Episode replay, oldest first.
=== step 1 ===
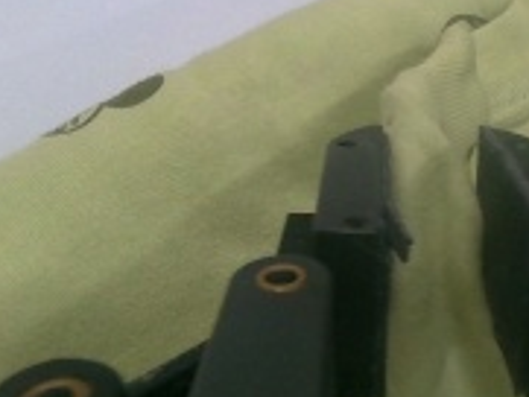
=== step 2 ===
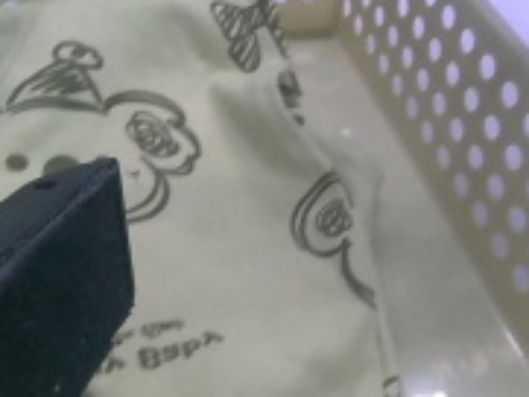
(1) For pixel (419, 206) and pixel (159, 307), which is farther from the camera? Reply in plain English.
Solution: Pixel (419, 206) lies farther out.
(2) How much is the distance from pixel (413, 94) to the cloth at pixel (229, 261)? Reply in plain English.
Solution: About 11.6 cm.
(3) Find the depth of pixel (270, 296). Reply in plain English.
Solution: It's 19.6 cm away.
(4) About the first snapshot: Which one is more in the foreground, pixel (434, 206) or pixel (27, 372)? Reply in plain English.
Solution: I'd say pixel (27, 372).
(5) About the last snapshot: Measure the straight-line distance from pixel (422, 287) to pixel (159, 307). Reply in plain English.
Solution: Close to 10.0 cm.
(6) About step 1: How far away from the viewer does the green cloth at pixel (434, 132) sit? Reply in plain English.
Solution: 11.4 cm.
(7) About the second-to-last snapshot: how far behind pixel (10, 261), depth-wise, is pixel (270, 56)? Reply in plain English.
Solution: Something like 3.4 cm.
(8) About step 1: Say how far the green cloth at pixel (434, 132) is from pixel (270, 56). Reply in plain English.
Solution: Roughly 3.9 cm in a straight line.
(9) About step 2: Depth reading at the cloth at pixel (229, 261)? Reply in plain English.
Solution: 20.5 cm or so.
